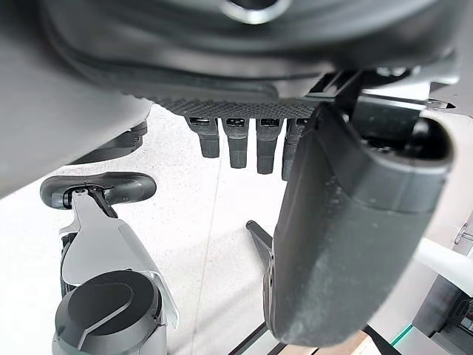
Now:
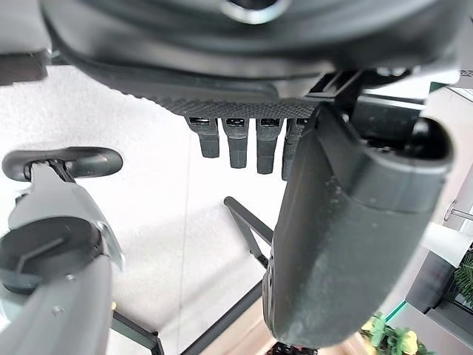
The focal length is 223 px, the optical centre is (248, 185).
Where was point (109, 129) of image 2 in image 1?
[146, 156]
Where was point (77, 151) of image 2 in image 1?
[114, 177]
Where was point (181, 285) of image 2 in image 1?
[198, 309]
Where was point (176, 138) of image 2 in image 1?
[207, 164]
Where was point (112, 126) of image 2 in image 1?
[149, 153]
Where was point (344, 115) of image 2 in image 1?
on the gripper
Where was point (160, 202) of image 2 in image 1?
[185, 226]
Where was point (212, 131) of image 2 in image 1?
on the gripper
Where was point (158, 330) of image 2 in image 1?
out of view
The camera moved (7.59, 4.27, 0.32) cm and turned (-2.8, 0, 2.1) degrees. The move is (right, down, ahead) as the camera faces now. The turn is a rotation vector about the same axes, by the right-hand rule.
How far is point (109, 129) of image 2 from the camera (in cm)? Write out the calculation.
Same point in image 1: (146, 156)
Lens distortion: small
Corrected for the turn = (146, 156) rotated by (2.8, 0, -2.1) degrees = (144, 149)
Parallax in x = 144 - 109 = 35 px
Pixels from centre = 144 - 248 = -104 px
Depth = (focal length · move right - pixels from centre · move ahead) / parallax = (223 · 7.59 - (-104) · 0.32) / 35 = (1692.57 - (-33.28)) / 35 = 1725.85 / 35 = 49.3 cm
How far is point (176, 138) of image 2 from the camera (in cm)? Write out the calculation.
Same point in image 1: (207, 164)
Lens distortion: small
Corrected for the turn = (207, 164) rotated by (2.8, 0, -2.1) degrees = (206, 154)
Parallax in x = 206 - 176 = 30 px
Pixels from centre = 206 - 248 = -42 px
Depth = (focal length · move right - pixels from centre · move ahead) / parallax = (223 · 7.59 - (-42) · 0.32) / 30 = (1692.57 - (-13.44)) / 30 = 1706.01 / 30 = 56.9 cm
